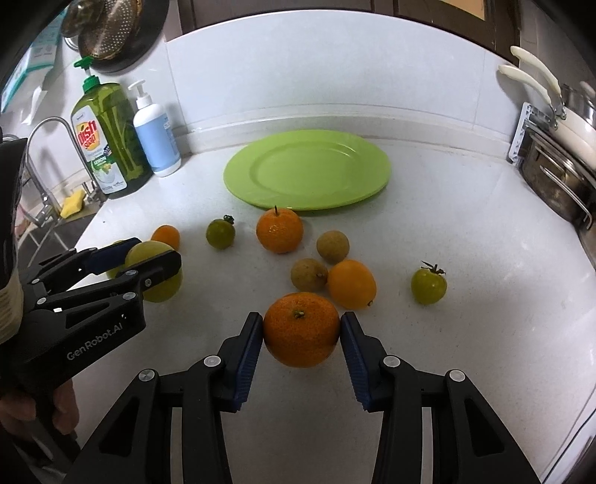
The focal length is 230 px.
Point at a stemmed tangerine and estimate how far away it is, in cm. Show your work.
Pixel: (279, 231)
Endpoints: (256, 226), (303, 235)
Apparent size = √((303 - 256)² + (235 - 226)²) = 48 px
Actual size ≈ 4.1 cm
Distance = focal length · actual size / apparent size = 230 · 4.1 / 48 = 19.6 cm
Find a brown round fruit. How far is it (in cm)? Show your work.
Pixel: (309, 274)
Endpoints: (290, 275), (327, 275)
Apparent size = 327 - 290 = 37 px
Actual size ≈ 2.8 cm
Distance = focal length · actual size / apparent size = 230 · 2.8 / 37 = 17.4 cm
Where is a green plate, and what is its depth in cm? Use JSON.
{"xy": [307, 169], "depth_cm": 29.3}
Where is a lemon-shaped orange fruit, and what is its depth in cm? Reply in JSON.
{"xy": [352, 284], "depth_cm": 15.4}
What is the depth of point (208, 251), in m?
0.22
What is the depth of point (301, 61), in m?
0.28
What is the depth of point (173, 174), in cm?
34.6
